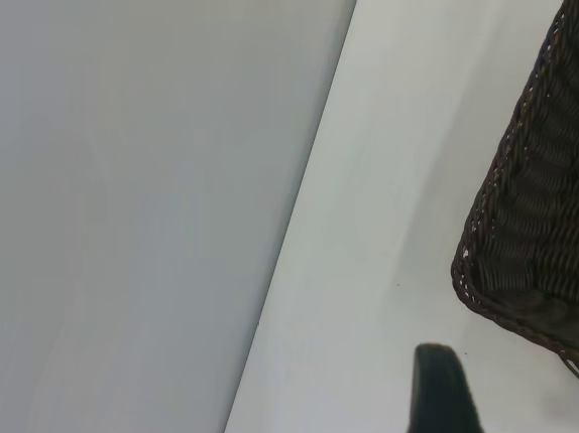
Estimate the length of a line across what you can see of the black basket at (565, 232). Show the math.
True size: about 24.1 cm
Edges: (548, 31), (548, 348)
Apparent size = 348 - 31 = 317 px
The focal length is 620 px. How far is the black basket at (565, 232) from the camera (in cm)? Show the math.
Depth = focal length * true size / apparent size = 620 * 24.1 / 317 = 47.1 cm
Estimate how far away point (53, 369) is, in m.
0.613
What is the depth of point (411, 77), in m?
0.677
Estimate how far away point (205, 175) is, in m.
0.666
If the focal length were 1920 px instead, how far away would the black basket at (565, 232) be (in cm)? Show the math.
Depth = focal length * true size / apparent size = 1920 * 24.1 / 317 = 146.0 cm
